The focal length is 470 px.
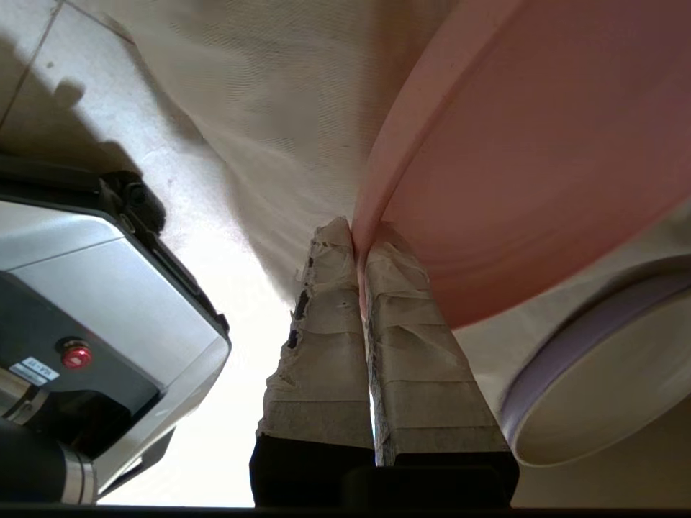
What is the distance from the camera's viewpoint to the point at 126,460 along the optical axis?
0.571m

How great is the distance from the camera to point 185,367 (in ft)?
1.720

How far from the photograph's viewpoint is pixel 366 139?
0.154 metres

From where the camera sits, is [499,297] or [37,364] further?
[37,364]

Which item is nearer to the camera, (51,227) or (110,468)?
(51,227)

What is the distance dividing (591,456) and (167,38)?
0.488 m

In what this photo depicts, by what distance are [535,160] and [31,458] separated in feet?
1.454

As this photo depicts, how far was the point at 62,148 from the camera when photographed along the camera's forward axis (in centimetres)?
54.7

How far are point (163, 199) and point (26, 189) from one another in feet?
0.971

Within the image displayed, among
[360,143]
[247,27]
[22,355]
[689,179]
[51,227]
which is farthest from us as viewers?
[22,355]

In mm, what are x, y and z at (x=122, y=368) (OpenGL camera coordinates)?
(-238, -117, -484)

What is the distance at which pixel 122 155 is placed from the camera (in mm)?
589

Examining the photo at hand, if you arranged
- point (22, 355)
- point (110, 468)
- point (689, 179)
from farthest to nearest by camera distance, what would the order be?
point (110, 468) → point (22, 355) → point (689, 179)

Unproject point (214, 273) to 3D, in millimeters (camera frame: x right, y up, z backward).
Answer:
(-215, -24, -754)

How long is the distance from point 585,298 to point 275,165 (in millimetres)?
209

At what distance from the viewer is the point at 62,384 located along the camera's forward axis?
46.4 cm

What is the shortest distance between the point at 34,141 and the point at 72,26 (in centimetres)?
14.0

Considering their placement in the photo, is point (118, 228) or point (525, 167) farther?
point (118, 228)

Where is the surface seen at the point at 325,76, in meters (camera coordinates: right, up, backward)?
(-0.006, 0.054, -0.138)

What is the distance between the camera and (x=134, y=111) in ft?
1.860

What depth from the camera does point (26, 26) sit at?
46.8 cm

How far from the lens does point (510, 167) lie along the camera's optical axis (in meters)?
0.176

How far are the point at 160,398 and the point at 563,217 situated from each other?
1.602ft
